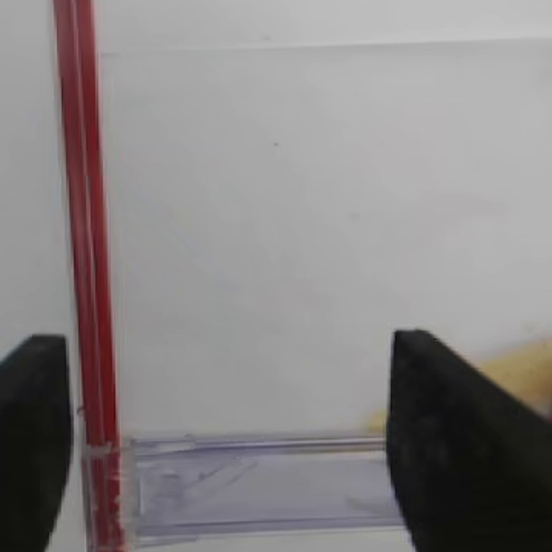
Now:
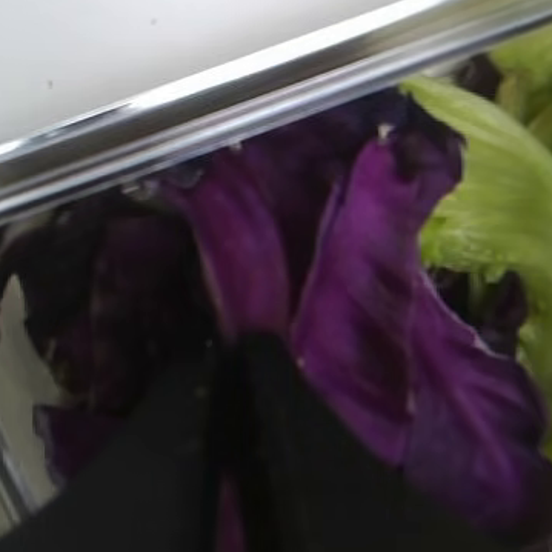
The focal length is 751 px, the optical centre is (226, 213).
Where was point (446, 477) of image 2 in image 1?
out of view
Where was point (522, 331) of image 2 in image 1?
out of view
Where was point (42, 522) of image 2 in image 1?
on the gripper
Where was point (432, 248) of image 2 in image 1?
out of view
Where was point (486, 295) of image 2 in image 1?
out of view
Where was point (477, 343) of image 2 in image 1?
out of view
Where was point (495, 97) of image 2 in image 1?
out of view
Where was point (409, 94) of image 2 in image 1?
out of view
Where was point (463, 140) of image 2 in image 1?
out of view
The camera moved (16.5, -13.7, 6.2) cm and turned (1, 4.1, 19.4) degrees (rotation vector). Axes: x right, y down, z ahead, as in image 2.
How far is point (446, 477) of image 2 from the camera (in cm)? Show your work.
Match in image 1: out of view, so can't triangulate
Depth ≈ 15.1 cm
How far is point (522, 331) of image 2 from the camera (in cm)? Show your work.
Match in image 1: out of view, so can't triangulate
Depth ≈ 15.7 cm
